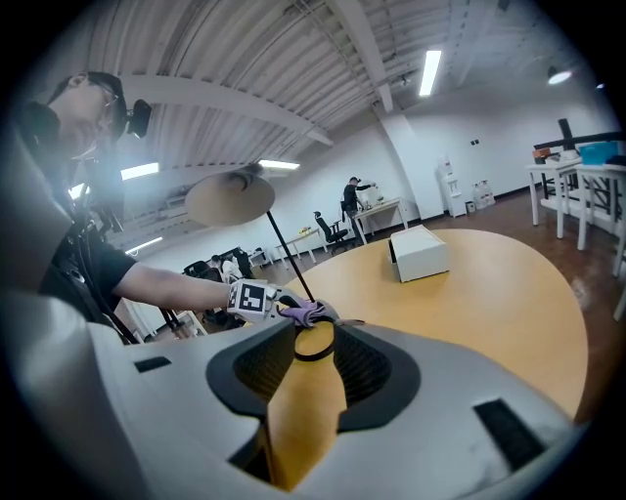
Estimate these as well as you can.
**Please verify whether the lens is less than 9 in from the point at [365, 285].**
no

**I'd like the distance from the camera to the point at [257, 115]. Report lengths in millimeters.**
Somewhere near 1529 mm.

